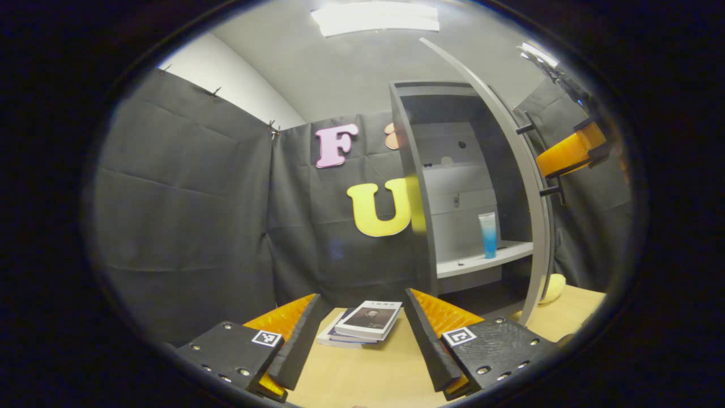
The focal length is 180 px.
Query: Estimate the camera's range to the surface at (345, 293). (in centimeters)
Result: Estimated at 90.3 centimeters.
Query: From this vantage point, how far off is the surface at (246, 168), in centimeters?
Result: Somewhere near 93.1 centimeters.
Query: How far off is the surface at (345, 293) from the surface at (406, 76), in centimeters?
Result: Close to 277.3 centimeters.
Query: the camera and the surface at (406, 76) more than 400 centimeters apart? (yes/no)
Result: no
